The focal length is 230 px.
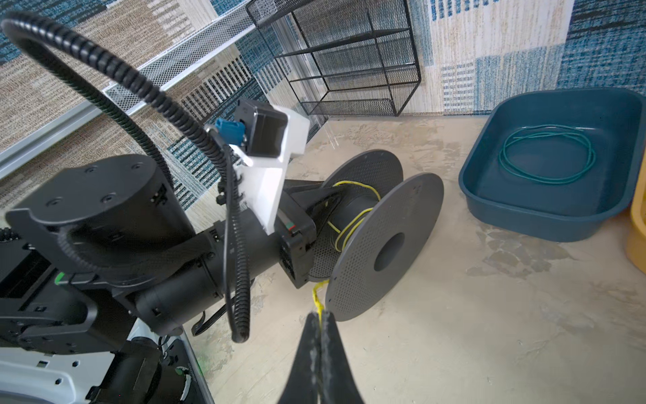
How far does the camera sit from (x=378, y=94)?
0.650 meters

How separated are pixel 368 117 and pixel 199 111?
49.2 centimetres

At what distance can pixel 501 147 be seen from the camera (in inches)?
16.43

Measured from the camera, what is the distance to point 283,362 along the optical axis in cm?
36.0

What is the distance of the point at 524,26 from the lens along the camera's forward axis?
39.7 cm

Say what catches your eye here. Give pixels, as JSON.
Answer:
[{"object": "thin yellow cable", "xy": [315, 298]}, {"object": "grey spool", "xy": [384, 244]}]

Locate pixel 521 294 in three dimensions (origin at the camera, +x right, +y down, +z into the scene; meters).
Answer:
(0.251, 0.110, 0.282)

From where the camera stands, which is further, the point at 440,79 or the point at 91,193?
the point at 440,79

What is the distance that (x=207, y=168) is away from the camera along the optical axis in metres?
0.664

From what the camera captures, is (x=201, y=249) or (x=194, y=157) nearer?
(x=201, y=249)

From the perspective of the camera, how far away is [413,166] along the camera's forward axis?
497 millimetres

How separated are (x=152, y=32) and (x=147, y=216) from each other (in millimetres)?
607

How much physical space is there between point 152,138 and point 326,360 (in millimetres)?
673

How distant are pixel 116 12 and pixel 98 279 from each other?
59.9 centimetres

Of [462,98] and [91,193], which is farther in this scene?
[462,98]

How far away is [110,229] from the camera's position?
0.119 meters

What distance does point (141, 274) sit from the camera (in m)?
0.138

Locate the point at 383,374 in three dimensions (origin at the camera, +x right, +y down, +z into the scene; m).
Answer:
(0.083, 0.212, 0.293)
